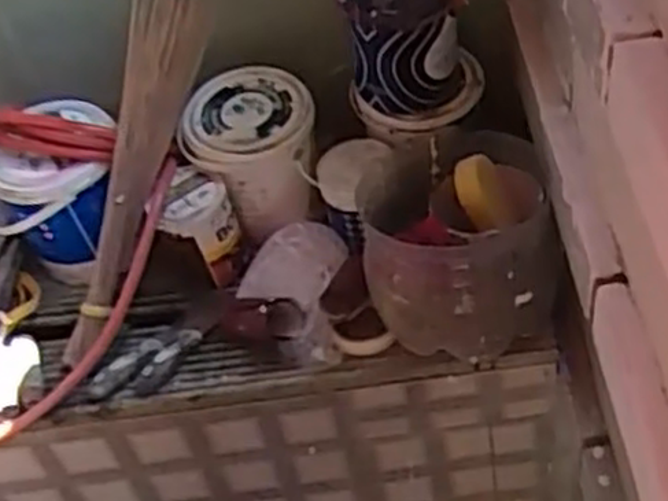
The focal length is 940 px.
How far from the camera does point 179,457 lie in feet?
4.23

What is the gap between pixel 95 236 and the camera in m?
1.38

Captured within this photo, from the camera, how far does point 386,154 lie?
1227mm

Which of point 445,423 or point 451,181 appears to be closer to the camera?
point 451,181

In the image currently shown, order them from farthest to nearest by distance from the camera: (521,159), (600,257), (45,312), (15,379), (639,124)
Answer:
(45,312)
(15,379)
(521,159)
(600,257)
(639,124)

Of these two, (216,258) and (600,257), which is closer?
(600,257)

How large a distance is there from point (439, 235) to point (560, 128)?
20.1 centimetres

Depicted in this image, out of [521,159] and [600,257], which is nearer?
[600,257]

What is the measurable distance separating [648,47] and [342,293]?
583 millimetres

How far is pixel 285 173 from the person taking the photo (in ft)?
4.20

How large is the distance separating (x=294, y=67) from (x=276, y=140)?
11.7cm

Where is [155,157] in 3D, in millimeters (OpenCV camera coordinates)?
(-225, -120, 1252)

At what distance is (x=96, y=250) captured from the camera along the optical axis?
1353 millimetres

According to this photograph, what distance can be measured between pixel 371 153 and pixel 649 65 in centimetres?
55.4

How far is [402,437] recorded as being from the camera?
1.29 meters

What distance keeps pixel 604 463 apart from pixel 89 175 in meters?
0.73

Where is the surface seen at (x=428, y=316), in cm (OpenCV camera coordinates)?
(11.3, 7.7, 109.7)

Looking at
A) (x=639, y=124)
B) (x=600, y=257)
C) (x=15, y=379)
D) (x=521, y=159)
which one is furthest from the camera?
(x=15, y=379)

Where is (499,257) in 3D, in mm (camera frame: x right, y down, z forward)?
(189, 8, 1047)

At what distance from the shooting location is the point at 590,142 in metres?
1.08

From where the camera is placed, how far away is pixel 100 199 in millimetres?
1366

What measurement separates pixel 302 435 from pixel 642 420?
560mm

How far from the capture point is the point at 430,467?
4.412ft
